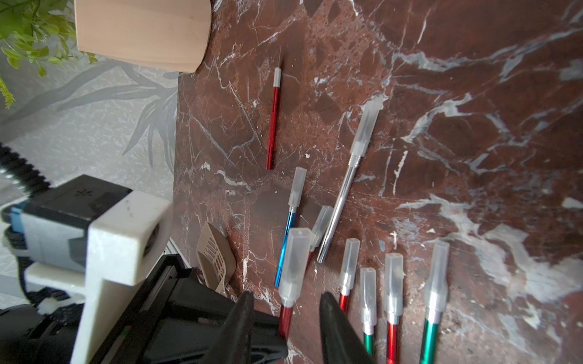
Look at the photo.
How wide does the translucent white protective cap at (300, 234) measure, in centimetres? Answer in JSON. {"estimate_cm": 1.2}
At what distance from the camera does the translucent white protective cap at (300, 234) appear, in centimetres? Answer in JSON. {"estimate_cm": 10.2}
